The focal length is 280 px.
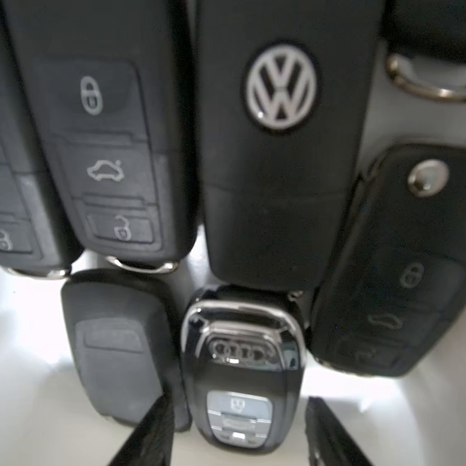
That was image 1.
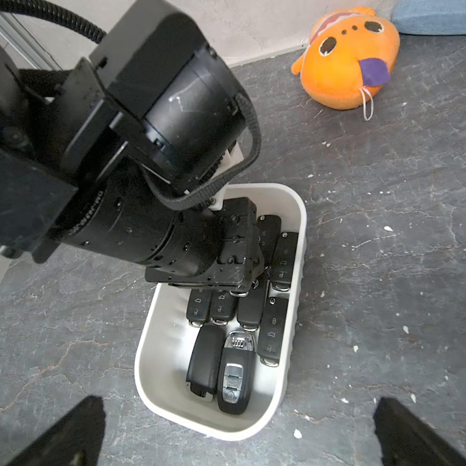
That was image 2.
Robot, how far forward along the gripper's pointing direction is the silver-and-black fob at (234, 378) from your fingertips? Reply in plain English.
The forward distance from the fingertips along the approach axis to the silver-and-black fob at (234, 378) is 5.8 inches.
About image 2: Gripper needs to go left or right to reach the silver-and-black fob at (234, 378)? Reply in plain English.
The silver-and-black fob at (234, 378) lies to the gripper's left.
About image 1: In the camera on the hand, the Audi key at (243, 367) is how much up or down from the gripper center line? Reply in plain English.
Aligning the fingers with the Audi key at (243, 367), as seen in the wrist camera, takes a vertical move of 0.8 inches up.
